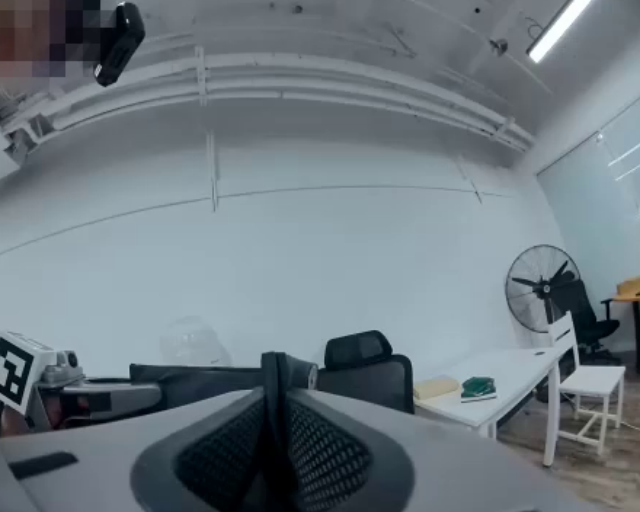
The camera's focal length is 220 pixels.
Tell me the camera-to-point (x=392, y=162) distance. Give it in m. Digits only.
2.0
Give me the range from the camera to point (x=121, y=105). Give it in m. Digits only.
1.0
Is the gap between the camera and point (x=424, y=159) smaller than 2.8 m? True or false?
True
